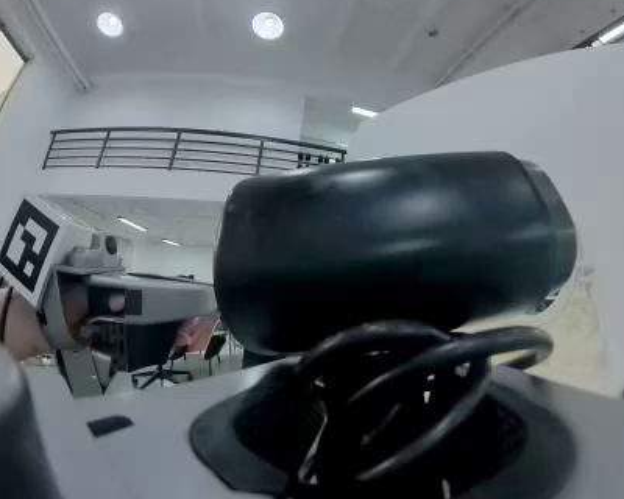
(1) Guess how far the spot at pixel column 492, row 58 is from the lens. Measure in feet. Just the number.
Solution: 10
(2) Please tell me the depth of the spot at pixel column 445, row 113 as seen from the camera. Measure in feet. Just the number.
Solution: 5
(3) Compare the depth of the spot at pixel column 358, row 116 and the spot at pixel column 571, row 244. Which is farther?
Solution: spot at pixel column 358, row 116
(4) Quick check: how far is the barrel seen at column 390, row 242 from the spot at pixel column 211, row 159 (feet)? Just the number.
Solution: 14
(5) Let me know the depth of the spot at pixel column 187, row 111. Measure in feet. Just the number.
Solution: 13
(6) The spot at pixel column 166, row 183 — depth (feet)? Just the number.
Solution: 12
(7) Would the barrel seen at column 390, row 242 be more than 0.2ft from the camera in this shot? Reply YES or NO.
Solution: YES
